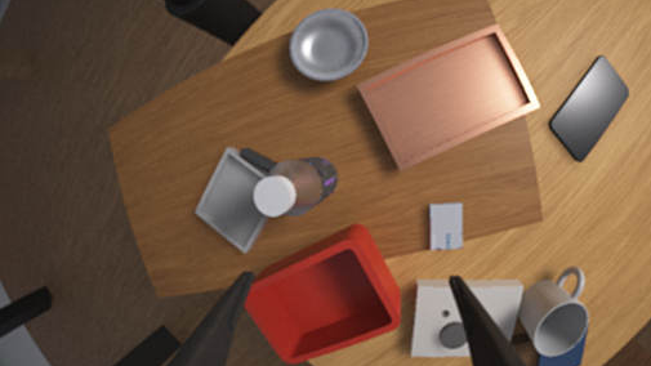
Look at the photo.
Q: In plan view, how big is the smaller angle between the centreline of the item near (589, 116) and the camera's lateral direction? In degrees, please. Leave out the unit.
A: 50
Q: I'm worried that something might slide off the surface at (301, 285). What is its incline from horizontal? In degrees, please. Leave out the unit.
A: 0
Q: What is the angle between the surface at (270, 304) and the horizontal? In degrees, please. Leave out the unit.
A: 90
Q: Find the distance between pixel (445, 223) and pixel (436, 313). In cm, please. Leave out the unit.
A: 11.5
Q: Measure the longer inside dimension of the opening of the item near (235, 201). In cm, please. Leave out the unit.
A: 9.5
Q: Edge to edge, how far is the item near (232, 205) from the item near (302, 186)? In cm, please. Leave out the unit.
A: 1.6
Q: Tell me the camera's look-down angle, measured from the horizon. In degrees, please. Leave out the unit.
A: 76
